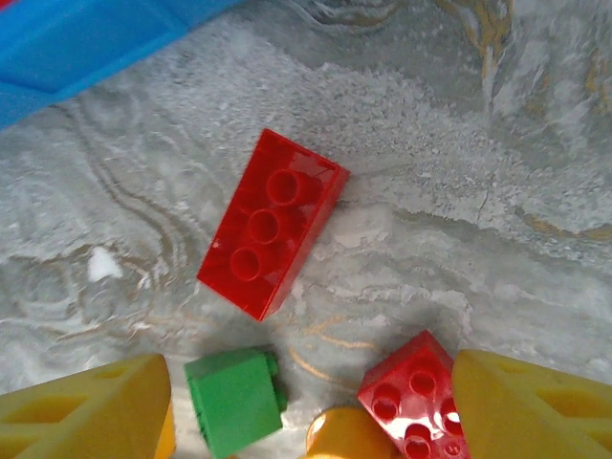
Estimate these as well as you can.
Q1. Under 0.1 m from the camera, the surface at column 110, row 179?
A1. No

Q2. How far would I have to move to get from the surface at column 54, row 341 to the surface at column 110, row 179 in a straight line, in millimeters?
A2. About 98 mm

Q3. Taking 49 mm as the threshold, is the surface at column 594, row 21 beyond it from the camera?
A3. Yes

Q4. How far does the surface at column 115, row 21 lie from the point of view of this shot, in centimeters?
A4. About 12.8 cm

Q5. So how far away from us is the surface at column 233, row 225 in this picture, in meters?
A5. About 0.142 m

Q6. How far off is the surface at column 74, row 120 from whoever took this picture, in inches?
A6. About 7.4 in

